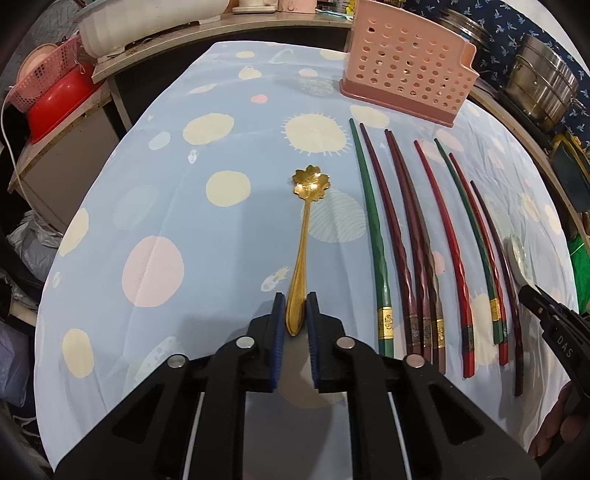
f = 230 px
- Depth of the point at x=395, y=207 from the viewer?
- 6.7 inches.
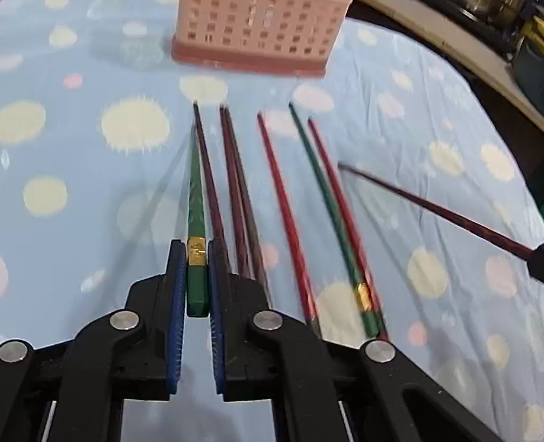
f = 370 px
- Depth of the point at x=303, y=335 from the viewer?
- 3.0 inches.
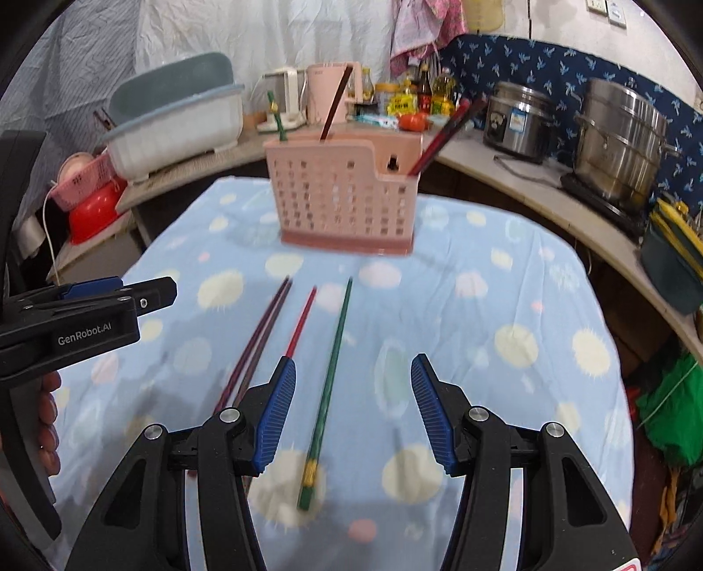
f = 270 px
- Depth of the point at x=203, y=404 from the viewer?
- 8.0 inches.
